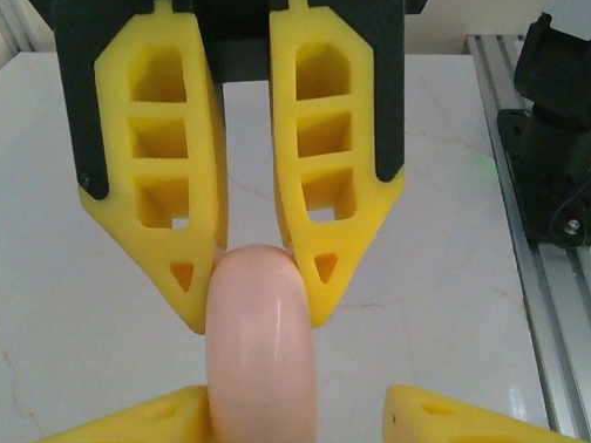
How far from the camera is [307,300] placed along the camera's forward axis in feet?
0.31

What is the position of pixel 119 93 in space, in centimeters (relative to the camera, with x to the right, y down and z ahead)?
(-3.3, -2.4, 8.6)

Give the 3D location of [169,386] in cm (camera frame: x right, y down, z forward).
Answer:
(-9.1, 11.9, 32.6)

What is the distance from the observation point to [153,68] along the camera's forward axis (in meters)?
0.09

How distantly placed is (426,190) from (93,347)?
1.081 feet

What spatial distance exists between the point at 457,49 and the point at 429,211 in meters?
0.39

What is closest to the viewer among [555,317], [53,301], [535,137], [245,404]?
[245,404]

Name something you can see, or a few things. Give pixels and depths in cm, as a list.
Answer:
- pink round charging case (262, 362): 7.5 cm

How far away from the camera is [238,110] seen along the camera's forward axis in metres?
0.58

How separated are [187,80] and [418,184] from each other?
401 millimetres

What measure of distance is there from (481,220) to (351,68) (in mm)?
370

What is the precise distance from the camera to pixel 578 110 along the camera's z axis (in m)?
0.36

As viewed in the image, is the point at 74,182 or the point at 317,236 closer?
the point at 317,236

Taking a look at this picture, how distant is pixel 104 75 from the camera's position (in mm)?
86

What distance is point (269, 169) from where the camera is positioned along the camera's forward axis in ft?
1.62

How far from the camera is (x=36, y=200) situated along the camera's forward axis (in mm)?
482

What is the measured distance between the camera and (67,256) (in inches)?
16.67

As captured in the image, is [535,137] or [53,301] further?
[535,137]
